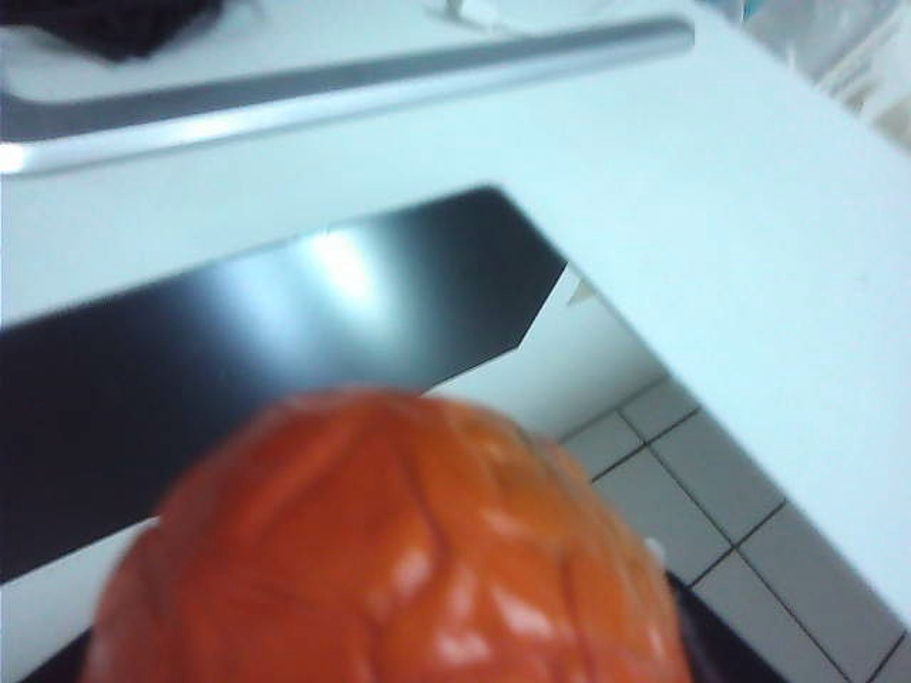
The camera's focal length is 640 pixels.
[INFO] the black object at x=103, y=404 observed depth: 0.140 m
